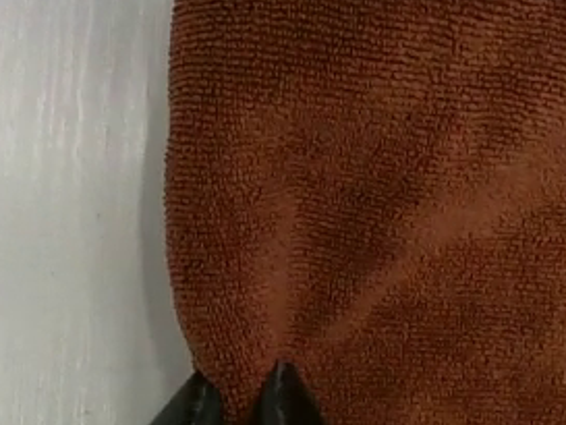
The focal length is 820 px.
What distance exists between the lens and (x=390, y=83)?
0.147 meters

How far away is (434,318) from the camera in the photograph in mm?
154

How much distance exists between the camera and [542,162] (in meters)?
0.156

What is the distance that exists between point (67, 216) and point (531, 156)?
0.288 feet

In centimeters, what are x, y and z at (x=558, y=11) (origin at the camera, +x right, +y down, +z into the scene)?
(5.0, -3.6, 15.3)

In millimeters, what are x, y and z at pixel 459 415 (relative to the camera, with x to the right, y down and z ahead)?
(34, 39, 154)

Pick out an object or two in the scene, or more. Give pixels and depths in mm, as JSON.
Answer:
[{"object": "brown towel", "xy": [540, 233], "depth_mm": 158}]

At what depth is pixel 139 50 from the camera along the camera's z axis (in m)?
0.157

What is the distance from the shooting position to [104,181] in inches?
6.13

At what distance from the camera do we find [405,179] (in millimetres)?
150

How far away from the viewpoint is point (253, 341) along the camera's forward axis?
0.458 ft

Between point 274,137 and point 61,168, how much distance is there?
0.042 m

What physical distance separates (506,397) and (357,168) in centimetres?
5.3

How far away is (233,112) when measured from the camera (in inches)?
5.58

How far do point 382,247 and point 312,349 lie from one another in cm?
2.3
